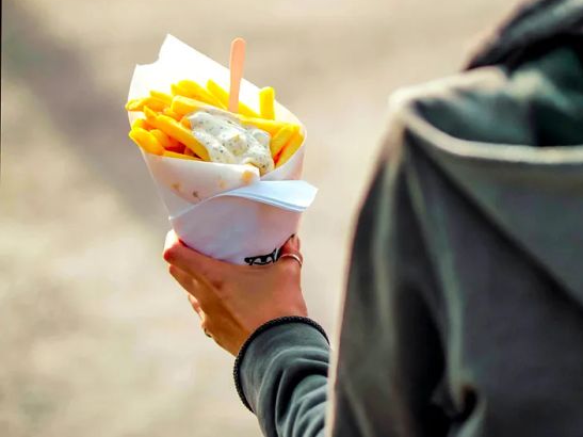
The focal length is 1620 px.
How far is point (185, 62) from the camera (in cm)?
127.0
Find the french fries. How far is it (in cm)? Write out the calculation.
Location: (191, 99)
Opposite edges: (125, 108), (300, 127)
Span in the image = sqrt((300 - 125)^2 + (127 - 108)^2) = 176 px
Physical span ≈ 12.9 cm
Depth = focal length * physical span / span in the image = 1620 * 12.9 / 176 = 118.7 cm
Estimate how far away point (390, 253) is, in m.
0.783
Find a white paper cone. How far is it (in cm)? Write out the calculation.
Location: (222, 189)
Opposite edges: (160, 52), (266, 261)
Span in the image = sqrt((266 - 160)^2 + (261 - 52)^2) = 234 px
Physical span ≈ 16.7 cm
Depth = focal length * physical span / span in the image = 1620 * 16.7 / 234 = 115.6 cm
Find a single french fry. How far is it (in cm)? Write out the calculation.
Location: (181, 135)
Opposite edges: (157, 116), (209, 157)
Span in the image = sqrt((209 - 157)^2 + (157 - 116)^2) = 66 px
Physical span ≈ 4.8 cm
Depth = focal length * physical span / span in the image = 1620 * 4.8 / 66 = 117.8 cm
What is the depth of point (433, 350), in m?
0.805
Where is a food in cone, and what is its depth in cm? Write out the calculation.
Location: (219, 156)
Opposite edges: (159, 53), (276, 249)
Span in the image = sqrt((276 - 159)^2 + (249 - 53)^2) = 228 px
Physical span ≈ 16.5 cm
Depth = focal length * physical span / span in the image = 1620 * 16.5 / 228 = 117.2 cm
